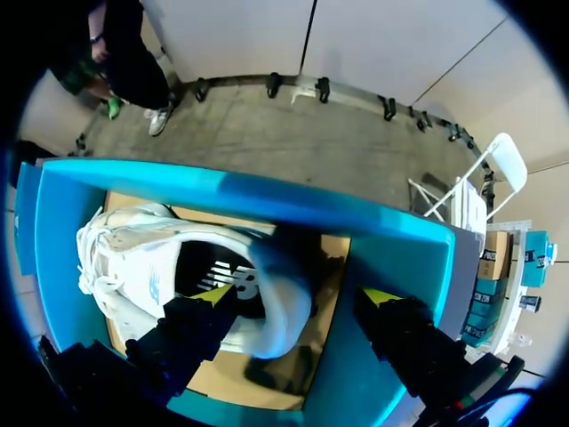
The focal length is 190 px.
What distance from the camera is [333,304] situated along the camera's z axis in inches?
7.65

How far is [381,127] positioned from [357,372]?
136.2 centimetres

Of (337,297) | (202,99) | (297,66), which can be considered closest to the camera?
(337,297)

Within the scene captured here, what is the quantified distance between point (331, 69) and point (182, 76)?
990mm

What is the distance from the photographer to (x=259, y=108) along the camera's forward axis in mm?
1015

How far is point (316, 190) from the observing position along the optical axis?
65 millimetres

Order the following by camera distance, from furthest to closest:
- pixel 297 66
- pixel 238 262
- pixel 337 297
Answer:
pixel 297 66, pixel 337 297, pixel 238 262

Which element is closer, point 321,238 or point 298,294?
point 298,294

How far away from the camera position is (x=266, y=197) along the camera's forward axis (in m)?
0.063

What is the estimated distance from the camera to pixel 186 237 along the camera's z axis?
99 mm

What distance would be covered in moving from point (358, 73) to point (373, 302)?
125.9 centimetres

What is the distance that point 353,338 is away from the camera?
136 mm

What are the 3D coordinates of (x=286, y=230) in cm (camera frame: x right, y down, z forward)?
(-1.0, 1.2, 19.3)

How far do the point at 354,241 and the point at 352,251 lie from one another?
0.034 feet

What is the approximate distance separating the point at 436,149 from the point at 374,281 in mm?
1634

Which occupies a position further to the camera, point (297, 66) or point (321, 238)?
point (297, 66)

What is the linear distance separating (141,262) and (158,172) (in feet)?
0.258

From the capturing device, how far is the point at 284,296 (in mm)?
79

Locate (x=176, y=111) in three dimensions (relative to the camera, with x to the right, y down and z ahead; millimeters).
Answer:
(-856, -762, 965)

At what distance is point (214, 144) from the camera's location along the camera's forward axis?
3.171ft

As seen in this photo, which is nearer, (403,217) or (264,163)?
(403,217)

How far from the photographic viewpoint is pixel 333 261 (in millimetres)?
198

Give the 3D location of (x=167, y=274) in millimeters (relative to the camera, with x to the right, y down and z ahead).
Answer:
(-78, 34, 90)
